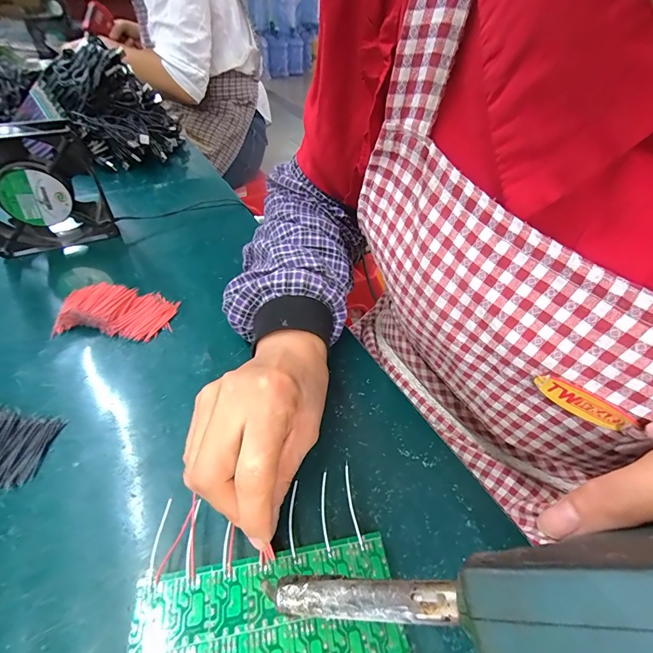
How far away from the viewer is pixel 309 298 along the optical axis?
0.916ft

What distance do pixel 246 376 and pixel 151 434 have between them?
0.370 feet

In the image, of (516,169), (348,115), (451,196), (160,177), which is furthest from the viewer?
(160,177)

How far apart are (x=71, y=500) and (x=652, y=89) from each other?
1.131ft

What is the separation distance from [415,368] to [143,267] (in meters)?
0.305

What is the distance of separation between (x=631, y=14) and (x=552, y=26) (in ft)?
0.075

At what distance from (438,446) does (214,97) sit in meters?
1.017

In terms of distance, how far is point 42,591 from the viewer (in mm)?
192

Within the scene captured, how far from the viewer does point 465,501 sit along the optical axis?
23.1 cm

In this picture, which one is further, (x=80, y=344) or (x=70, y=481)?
(x=80, y=344)

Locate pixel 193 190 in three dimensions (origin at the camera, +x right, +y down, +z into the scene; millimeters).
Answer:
(-192, -196, 512)

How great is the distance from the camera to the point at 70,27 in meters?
1.221

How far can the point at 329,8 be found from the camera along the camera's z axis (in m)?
0.209

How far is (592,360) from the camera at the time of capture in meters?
0.159

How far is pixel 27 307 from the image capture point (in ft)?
1.116

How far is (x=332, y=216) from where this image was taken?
34.0 centimetres

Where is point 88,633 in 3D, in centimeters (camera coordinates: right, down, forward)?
(-12.2, 15.7, 18.1)

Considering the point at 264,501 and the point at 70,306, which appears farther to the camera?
the point at 70,306

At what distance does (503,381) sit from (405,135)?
14.5 centimetres

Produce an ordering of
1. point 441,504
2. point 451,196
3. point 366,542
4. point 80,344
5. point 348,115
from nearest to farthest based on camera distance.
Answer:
point 451,196 → point 366,542 → point 441,504 → point 348,115 → point 80,344

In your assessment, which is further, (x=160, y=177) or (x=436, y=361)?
(x=160, y=177)

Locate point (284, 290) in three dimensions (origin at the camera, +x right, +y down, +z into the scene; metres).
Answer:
(-0.032, -0.028, 0.277)

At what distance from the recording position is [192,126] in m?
0.932
